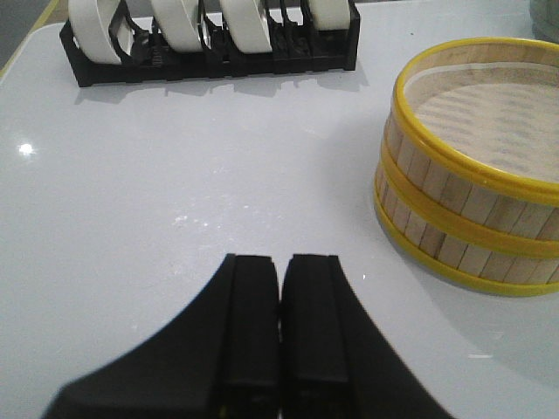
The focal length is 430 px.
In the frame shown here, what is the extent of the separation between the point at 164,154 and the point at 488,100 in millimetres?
351

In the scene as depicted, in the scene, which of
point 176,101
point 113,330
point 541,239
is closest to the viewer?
point 541,239

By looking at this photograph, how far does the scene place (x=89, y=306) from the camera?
0.370 metres

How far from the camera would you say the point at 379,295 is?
14.67 inches

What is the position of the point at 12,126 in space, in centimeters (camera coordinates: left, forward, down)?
(34.5, 55.6, -8.2)

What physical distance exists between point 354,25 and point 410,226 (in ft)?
1.100

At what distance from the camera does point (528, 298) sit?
368 millimetres

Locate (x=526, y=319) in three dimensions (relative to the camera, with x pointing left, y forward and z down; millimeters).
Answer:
(-202, 355, 106)

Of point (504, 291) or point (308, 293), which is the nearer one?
point (308, 293)

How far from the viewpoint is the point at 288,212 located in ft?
1.437

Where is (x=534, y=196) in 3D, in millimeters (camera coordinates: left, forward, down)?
(-169, 287, 5)

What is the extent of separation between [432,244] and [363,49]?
40.9cm

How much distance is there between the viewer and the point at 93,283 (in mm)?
386

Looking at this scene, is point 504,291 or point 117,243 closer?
point 504,291

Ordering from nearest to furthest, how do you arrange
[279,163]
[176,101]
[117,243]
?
[117,243], [279,163], [176,101]

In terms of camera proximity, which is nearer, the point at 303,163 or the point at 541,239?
the point at 541,239

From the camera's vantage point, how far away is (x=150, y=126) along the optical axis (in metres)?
0.548

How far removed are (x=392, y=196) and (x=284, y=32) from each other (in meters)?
0.384

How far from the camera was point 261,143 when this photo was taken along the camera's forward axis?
0.519 m

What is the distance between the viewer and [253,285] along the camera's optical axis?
98 millimetres

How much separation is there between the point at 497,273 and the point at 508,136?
0.119m

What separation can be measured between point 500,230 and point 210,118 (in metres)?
0.370

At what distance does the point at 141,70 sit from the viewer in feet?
2.006
